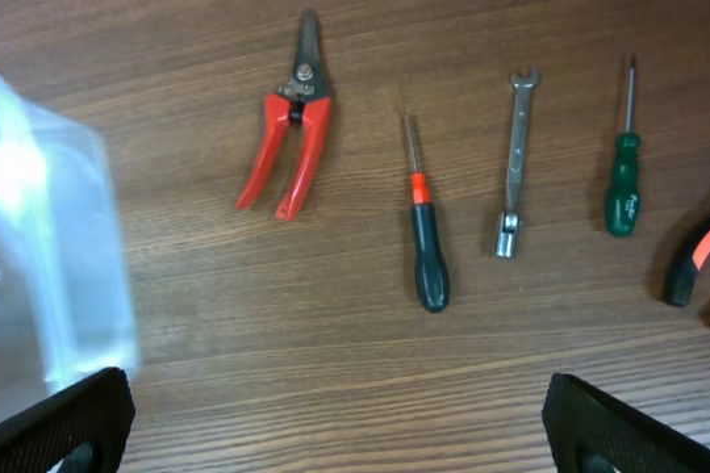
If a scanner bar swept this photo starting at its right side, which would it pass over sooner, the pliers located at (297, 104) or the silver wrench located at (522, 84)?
the silver wrench
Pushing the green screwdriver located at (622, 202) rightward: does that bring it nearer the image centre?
no
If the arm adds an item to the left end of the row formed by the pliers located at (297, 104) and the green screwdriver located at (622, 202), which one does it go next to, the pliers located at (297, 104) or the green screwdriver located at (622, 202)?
the pliers
